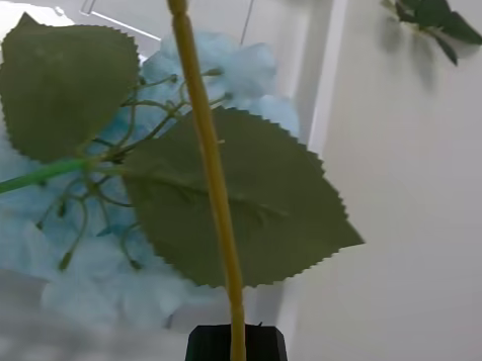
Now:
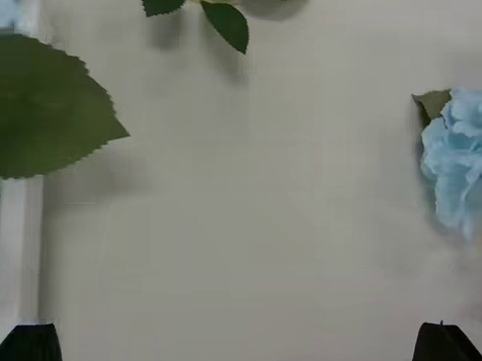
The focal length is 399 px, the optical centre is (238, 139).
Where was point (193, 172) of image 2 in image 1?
[397, 143]
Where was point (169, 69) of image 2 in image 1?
[389, 65]
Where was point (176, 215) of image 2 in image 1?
[383, 171]
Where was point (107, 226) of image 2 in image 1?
[340, 161]
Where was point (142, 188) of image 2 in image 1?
[364, 142]
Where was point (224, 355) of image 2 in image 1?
[403, 290]
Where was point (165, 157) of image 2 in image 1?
[381, 125]
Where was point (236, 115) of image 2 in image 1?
[427, 113]
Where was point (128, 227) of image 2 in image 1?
[352, 167]
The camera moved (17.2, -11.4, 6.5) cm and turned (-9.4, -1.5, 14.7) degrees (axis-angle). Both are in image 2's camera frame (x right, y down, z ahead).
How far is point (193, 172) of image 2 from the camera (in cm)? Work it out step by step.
Same point in image 1: (397, 143)
Lens distortion: small
Corrected for the turn = (397, 143) rotated by (9.4, 1.5, -14.7) degrees = (400, 34)
Shift in x = 400 - 193 = 207 px
Pixels from centre = 400 - 238 = 162 px
Depth = (focal length · move right - pixels from centre · move ahead) / shift = (399 · 17.2 - 162 · 6.5) / 207 = (6862.8 - 1053) / 207 = 5809.8 / 207 = 28.1 cm
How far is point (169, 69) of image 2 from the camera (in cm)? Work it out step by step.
Same point in image 1: (389, 65)
Lens distortion: small
Corrected for the turn = (389, 65) rotated by (9.4, 1.5, -14.7) degrees = (375, -46)
Shift in x = 375 - 169 = 206 px
Pixels from centre = 375 - 238 = 137 px
Depth = (focal length · move right - pixels from centre · move ahead) / shift = (399 · 17.2 - 137 · 6.5) / 206 = (6862.8 - 890.5) / 206 = 5972.3 / 206 = 29.0 cm
